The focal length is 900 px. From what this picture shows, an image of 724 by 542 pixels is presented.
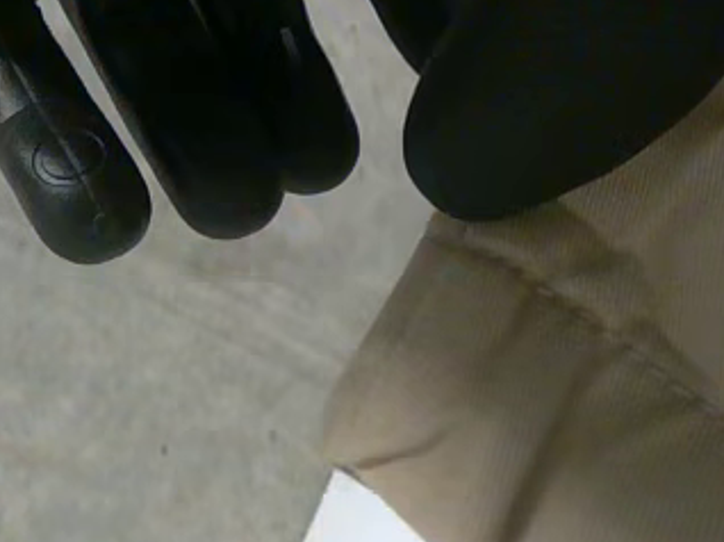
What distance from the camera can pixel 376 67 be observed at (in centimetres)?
54.9

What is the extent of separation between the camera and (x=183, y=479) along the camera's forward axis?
0.46m

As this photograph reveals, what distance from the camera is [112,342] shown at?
0.46 m

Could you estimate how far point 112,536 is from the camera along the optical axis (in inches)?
17.51

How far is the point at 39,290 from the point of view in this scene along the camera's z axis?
17.96 inches

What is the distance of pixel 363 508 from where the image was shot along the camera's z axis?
0.42 metres

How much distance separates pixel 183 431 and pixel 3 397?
92 millimetres

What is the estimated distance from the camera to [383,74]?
1.804 ft

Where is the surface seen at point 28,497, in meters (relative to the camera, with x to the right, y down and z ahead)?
(-0.164, 0.111, 0.435)

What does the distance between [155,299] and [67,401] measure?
70 mm

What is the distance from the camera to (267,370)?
489 mm

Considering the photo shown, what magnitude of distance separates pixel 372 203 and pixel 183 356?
14.3cm

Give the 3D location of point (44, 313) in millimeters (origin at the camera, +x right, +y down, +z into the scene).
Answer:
(-164, 22, 455)

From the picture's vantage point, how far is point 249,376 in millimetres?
485

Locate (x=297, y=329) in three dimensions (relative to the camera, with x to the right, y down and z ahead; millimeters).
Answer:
(-37, 32, 499)
